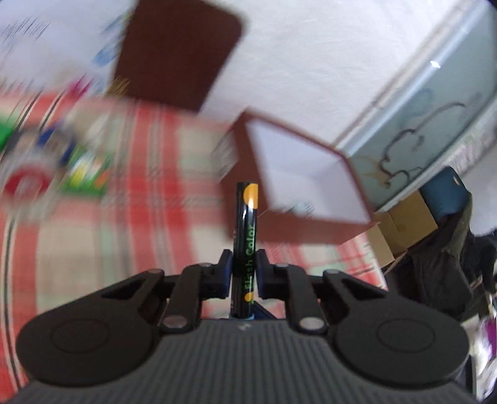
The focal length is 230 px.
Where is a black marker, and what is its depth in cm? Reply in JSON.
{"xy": [246, 236], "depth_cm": 13.1}
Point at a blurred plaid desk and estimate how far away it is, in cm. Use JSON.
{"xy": [130, 218], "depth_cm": 26.9}
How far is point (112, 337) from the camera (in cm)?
4.8
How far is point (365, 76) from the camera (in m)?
0.530
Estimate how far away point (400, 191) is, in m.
1.311
